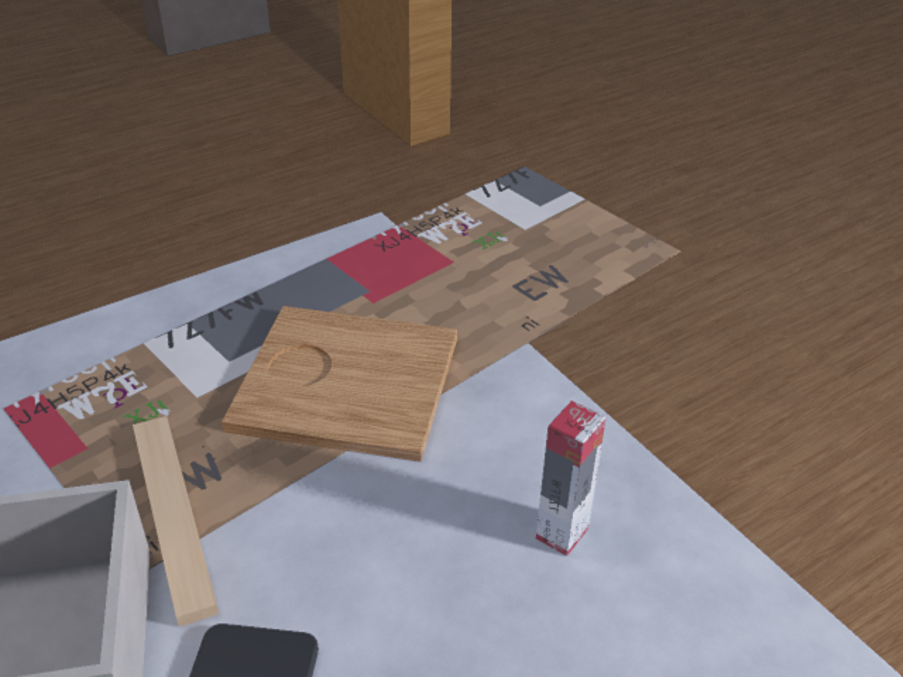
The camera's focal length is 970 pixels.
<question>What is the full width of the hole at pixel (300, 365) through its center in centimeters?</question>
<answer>4.9</answer>
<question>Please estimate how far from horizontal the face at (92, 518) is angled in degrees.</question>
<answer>90</answer>
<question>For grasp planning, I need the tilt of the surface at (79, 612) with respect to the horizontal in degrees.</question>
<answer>0</answer>
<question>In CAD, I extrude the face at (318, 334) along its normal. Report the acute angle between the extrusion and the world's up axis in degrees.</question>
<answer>0</answer>
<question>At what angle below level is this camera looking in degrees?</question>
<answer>40</answer>
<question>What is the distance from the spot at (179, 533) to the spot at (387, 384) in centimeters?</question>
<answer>19.2</answer>
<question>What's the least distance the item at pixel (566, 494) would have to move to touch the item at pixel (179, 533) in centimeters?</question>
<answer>20.7</answer>
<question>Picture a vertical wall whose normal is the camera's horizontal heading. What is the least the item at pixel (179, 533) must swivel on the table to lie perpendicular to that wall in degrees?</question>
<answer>23</answer>
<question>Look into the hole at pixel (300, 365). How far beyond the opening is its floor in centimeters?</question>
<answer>0.4</answer>
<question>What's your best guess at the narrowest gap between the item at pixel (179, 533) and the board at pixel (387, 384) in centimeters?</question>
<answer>3.6</answer>
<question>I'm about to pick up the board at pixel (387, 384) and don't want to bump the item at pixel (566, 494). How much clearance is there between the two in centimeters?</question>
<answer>10.3</answer>
